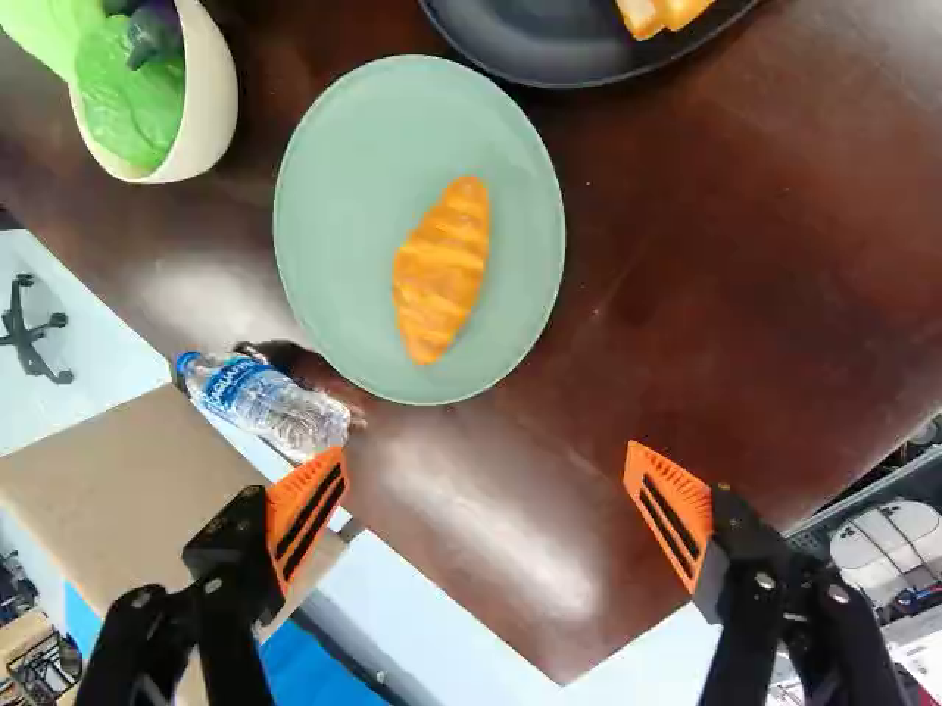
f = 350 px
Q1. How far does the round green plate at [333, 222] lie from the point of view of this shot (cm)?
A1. Roughly 30.1 cm.

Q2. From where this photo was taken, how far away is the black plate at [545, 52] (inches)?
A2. It's about 8.6 in away.

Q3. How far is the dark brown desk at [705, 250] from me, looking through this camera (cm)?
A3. It's about 22.7 cm away.

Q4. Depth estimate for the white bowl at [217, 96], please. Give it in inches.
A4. 10.7 in.

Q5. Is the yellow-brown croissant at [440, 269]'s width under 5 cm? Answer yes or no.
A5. No

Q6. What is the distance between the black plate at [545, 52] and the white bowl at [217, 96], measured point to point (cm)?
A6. That's roughly 25.5 cm.

